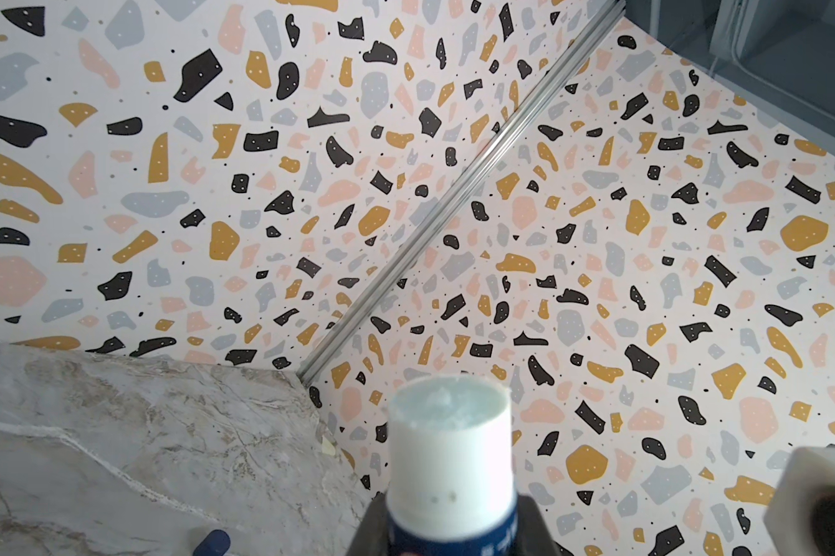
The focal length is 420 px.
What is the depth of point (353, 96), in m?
0.57
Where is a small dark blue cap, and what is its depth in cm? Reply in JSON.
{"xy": [211, 549], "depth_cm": 42.5}
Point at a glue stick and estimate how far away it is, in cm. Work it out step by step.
Pixel: (452, 494)
Edges: (388, 510), (515, 507)
Size in the image = sqrt((515 - 388)**2 + (510 - 507)**2) = 127 px
Real size ~ 2.3 cm
Depth = focal length * real size / size in the image = 420 * 2.3 / 127 = 7.6 cm
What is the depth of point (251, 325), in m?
0.71
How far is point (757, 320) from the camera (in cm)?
66.4
